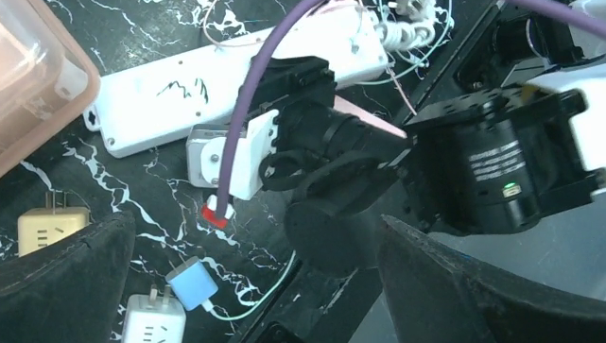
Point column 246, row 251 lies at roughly 48.5 centimeters from the camera.
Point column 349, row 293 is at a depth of 54.6 centimeters.
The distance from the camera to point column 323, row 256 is 25.4 centimeters.
